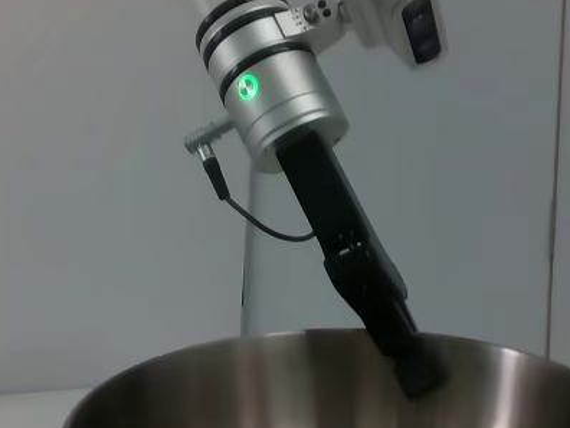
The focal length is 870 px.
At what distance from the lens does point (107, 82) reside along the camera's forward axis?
2.853ft

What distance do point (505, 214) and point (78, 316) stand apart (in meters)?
0.42

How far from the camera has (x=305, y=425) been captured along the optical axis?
435mm

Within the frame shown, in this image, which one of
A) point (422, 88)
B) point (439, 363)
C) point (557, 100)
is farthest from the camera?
point (422, 88)

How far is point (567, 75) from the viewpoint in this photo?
0.71m

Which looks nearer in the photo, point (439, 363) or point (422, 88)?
point (439, 363)

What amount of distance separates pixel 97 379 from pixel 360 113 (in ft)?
1.25

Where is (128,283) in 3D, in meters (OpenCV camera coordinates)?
(-0.162, 0.072, 0.900)

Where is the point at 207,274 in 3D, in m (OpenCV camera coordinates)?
(-0.085, 0.067, 0.960)

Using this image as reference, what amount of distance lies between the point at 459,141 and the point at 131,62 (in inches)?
13.29

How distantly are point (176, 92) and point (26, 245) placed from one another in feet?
0.74

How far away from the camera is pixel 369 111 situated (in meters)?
0.87

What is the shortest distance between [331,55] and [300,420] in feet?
1.79

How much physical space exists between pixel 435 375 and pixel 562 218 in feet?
1.12

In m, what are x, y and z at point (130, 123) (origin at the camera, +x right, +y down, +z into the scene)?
(-0.158, -0.092, 0.887)

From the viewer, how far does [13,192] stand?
2.687 ft

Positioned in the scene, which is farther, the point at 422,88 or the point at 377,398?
the point at 422,88

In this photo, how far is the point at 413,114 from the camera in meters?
0.83

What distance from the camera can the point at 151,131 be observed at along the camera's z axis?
90.4cm

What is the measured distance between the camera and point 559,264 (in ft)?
2.34

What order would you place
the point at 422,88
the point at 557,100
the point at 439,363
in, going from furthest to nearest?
the point at 422,88, the point at 557,100, the point at 439,363

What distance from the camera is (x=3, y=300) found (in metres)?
0.82
